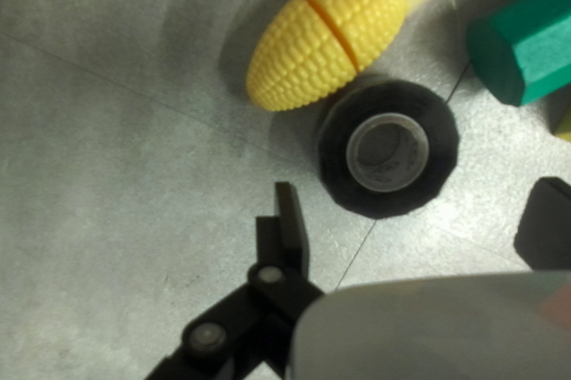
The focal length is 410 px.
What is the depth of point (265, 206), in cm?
20.1
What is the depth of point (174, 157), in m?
0.195
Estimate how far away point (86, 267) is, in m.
0.217
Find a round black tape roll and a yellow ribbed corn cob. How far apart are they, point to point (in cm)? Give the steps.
Round black tape roll: at (347, 172), depth ≈ 16.3 cm
Yellow ribbed corn cob: at (336, 42), depth ≈ 14.2 cm
Gap across the image ≈ 4.5 cm
Depth gap = 16.3 − 14.2 = 2.1 cm
Total distance = √(gap across the image² + depth gap²) = √(4.5² + 2.1²) = 5.0 cm
